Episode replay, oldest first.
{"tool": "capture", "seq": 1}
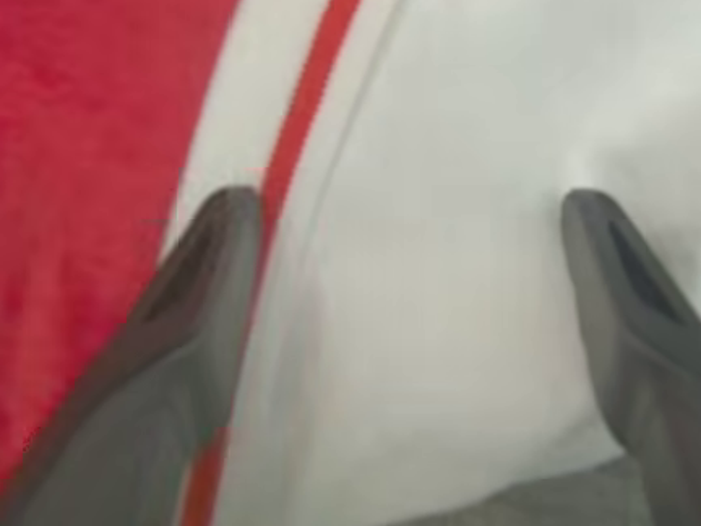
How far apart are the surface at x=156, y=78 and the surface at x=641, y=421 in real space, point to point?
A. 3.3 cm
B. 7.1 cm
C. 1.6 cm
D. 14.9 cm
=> B.
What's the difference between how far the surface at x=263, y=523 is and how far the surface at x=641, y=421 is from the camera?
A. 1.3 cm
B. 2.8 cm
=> B.
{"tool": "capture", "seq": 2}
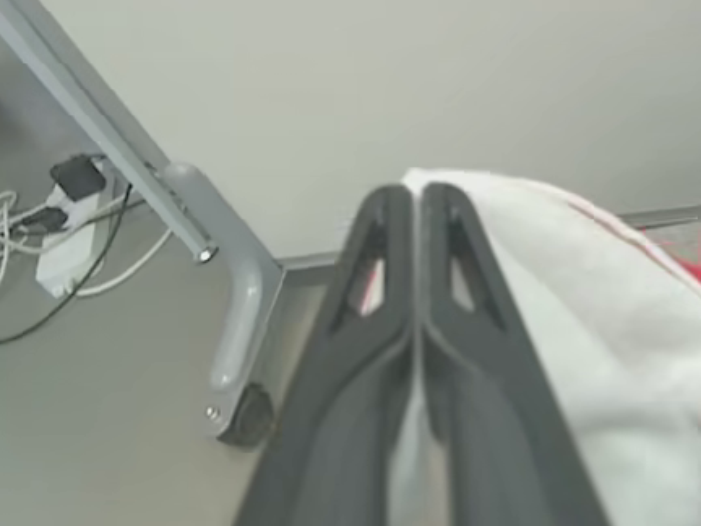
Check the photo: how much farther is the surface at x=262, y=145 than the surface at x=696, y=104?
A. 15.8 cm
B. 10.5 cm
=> A.
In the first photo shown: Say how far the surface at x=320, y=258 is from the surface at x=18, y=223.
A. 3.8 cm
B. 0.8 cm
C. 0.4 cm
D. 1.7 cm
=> A.
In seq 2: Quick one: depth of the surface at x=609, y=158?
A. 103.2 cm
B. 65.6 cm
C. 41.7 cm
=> B.
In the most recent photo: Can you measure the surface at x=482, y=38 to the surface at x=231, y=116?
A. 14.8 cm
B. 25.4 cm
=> B.
